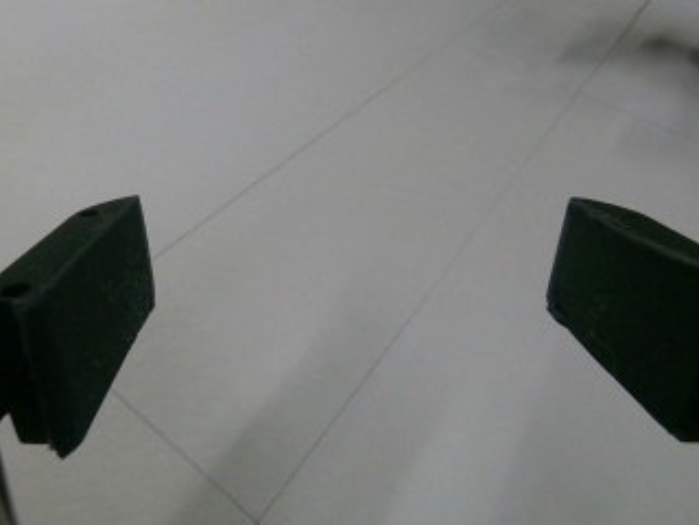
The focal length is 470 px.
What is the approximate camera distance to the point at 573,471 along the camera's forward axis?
0.14 metres

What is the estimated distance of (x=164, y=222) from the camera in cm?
18.4

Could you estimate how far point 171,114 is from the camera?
0.23 metres

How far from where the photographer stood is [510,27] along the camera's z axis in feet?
1.21

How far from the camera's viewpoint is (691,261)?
7.2 centimetres

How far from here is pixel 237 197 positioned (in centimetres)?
20.0

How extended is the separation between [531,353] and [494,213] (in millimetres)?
73

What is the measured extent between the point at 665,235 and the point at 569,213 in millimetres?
18

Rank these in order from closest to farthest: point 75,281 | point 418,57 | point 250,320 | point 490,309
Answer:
point 75,281 < point 250,320 < point 490,309 < point 418,57

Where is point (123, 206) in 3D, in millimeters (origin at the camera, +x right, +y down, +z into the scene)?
(-43, -11, 86)

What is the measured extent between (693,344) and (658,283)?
0.01 meters

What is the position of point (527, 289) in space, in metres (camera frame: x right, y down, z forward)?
(0.069, 0.011, 0.190)

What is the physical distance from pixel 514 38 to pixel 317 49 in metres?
0.15

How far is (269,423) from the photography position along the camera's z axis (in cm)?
13.8

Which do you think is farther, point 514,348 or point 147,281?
point 514,348

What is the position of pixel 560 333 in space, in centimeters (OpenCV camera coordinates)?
(7.7, 2.6, 17.8)

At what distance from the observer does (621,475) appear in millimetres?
145

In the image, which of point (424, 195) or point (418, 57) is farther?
point (418, 57)

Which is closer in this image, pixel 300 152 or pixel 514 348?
pixel 514 348

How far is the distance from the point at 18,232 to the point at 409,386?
15.3cm

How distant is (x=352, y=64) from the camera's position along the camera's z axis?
11.63 inches

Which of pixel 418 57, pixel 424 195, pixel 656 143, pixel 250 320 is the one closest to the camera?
pixel 250 320

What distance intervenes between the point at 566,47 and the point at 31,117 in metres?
0.35
